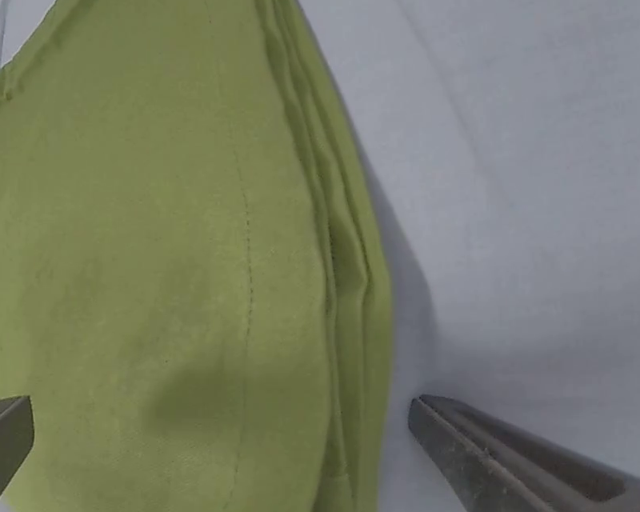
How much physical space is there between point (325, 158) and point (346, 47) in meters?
0.030

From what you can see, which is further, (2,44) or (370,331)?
(2,44)

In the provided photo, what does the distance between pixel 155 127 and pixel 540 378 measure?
13.3 cm

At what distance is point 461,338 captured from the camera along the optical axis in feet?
0.282

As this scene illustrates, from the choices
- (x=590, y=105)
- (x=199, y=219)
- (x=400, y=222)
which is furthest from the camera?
(x=199, y=219)

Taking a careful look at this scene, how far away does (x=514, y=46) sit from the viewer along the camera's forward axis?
0.260 ft

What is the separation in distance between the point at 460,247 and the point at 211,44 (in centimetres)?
9.7

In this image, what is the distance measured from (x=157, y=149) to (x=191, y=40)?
4.0 cm

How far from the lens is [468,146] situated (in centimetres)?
8.6

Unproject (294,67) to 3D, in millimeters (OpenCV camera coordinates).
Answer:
(-6, -52, 109)

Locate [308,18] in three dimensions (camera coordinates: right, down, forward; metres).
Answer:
(-0.001, -0.067, 0.107)

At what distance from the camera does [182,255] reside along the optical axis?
0.123m

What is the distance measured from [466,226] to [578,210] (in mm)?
22

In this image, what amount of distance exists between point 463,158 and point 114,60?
0.145 meters

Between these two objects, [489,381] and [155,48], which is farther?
[155,48]

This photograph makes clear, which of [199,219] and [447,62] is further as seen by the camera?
[199,219]

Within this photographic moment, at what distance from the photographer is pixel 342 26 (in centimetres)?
10.2

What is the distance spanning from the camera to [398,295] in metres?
0.094

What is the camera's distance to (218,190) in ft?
0.378

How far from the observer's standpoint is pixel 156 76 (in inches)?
5.24

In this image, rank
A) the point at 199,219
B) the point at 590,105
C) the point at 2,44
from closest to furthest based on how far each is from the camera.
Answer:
the point at 590,105 < the point at 199,219 < the point at 2,44

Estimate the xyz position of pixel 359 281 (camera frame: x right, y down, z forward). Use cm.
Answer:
(0.9, 0.6, 9.6)

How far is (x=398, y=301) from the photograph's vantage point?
94 millimetres
